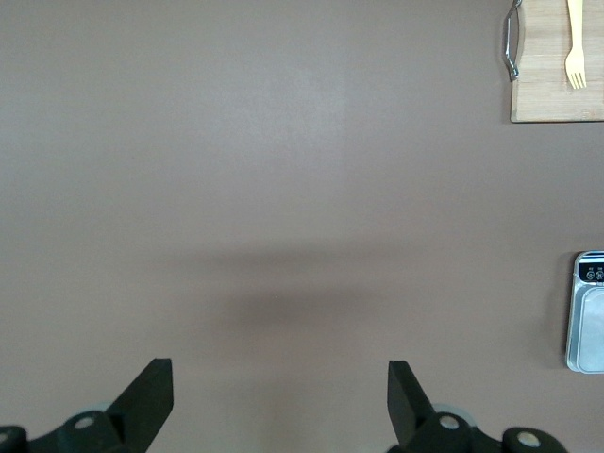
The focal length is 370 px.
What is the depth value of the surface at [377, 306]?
59.3 cm.

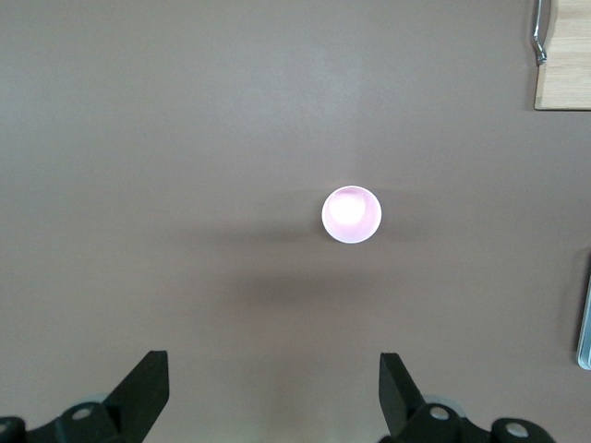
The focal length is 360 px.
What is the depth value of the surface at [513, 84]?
50.7 cm.

